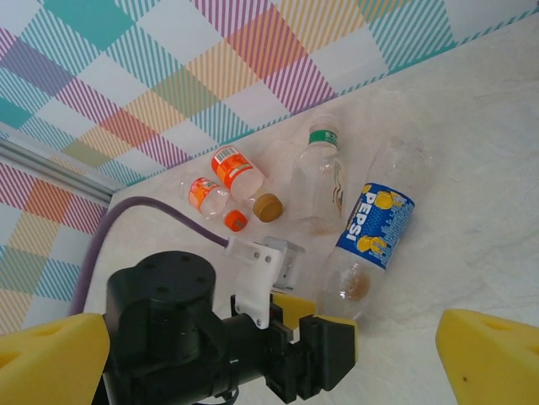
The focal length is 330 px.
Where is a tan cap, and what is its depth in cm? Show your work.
Position in the image: (268, 206)
Opposite edges: (258, 217), (277, 198)
Apparent size = sqrt((277 - 258)**2 + (217 - 198)**2) = 27 px
Physical size ~ 3.8 cm
Distance = focal length * physical size / apparent size = 330 * 3.8 / 27 = 46.4 cm
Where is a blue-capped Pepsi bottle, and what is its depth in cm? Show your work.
Position in the image: (356, 265)
Opposite edges: (349, 217), (398, 240)
Apparent size = sqrt((398 - 349)**2 + (240 - 217)**2) = 54 px
Physical size ~ 5.3 cm
Distance = focal length * physical size / apparent size = 330 * 5.3 / 54 = 32.4 cm
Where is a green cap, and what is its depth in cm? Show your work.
Position in the image: (322, 135)
Opposite edges: (310, 136), (337, 138)
Apparent size = sqrt((337 - 310)**2 + (138 - 136)**2) = 27 px
Physical size ~ 3.6 cm
Distance = focal length * physical size / apparent size = 330 * 3.6 / 27 = 44.0 cm
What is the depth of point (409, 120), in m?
0.425
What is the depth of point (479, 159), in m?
0.352
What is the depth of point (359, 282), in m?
0.338
